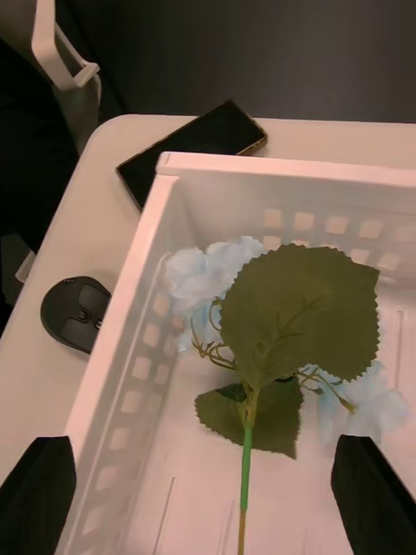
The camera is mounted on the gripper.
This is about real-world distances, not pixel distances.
Pixel 96,284 is how far from pixel 121,7? Round it.

209 centimetres

Pixel 154,462 and pixel 329,194: distance? Round it.

Roughly 25 centimetres in a straight line.

Please compute the straight-line distance between the black phone @ 201,134 and pixel 159,193. Round it. Answer "absent" if you can't see it.

About 17 centimetres apart.

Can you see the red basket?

no

How much distance separates the camera from the basket @ 131,348? Round it. Answer "absent" if you can't see it.

Estimated at 24 centimetres.

Point to the dark computer mouse, then give the depth in centimeters. Answer "absent" if you can't see it.

76,311, 32 centimetres

